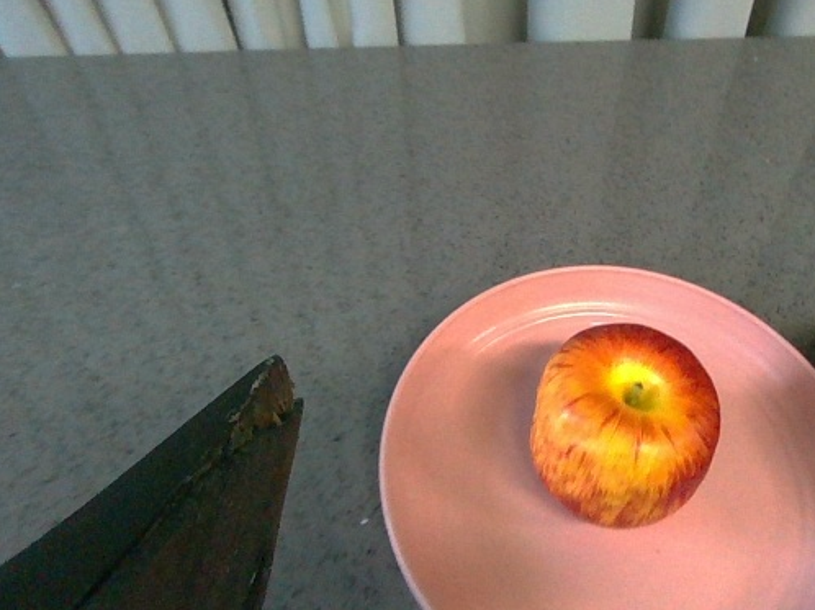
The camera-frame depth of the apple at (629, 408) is 227 mm.
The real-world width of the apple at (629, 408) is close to 65 mm.
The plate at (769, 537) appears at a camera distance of 256 mm.
